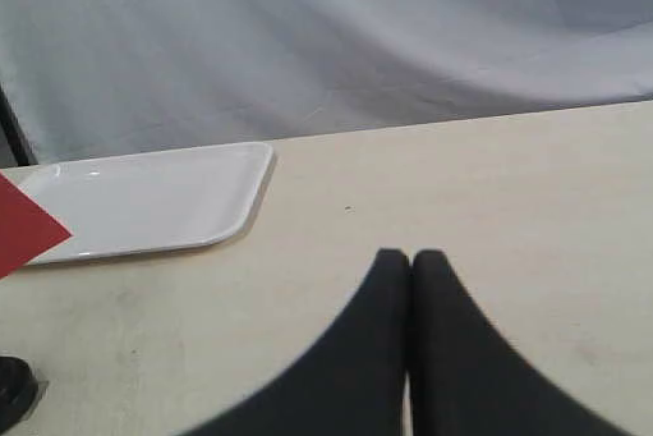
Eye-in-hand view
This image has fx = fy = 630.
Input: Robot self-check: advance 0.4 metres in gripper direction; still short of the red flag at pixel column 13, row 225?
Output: No.
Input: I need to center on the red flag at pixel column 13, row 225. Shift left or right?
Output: Left.
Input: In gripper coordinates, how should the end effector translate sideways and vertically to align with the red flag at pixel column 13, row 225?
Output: 0.215 metres to the left, 0.099 metres down.
